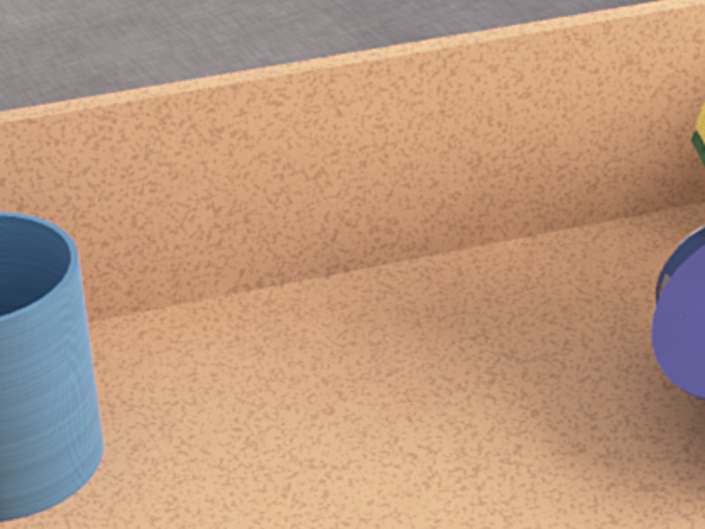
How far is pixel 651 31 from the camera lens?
868 millimetres

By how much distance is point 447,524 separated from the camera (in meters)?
0.725

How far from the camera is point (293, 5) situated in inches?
46.20

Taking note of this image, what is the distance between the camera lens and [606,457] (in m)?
0.759

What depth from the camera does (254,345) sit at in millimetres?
837

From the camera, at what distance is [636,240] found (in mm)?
904

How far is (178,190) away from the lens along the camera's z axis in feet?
2.735
